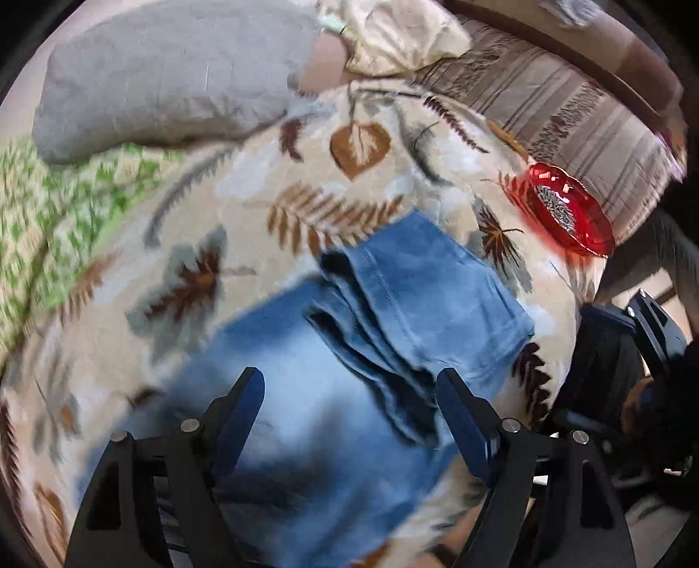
Operator: Looking at this photo, is pixel (x=413, y=153) farther from the camera than the leaf-patterned blanket seen at (x=279, y=192)?
Robot: Yep
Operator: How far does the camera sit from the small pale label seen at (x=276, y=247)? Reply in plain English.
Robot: There isn't a small pale label in this view.
Operator: Relative to the camera, is pixel (x=128, y=231) farther off than pixel (x=183, y=438)?
Robot: Yep
Operator: I want to know how far pixel (x=337, y=278) is from pixel (x=501, y=484). Reply in plain English.
Robot: Somewhere around 17.3 centimeters.
